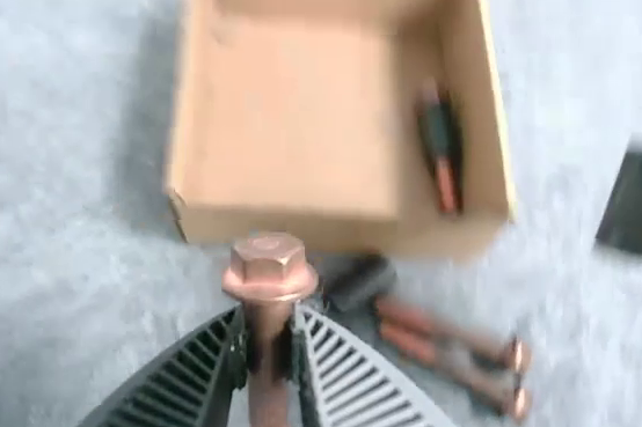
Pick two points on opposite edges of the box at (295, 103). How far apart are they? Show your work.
Real size ≈ 14.8 cm
Edges: (176, 99), (501, 111)
Size in the image = √((501 − 176)² + (111 − 99)²) = 325 px
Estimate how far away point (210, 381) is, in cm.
10.1
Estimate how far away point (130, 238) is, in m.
0.267
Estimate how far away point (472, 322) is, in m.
0.255
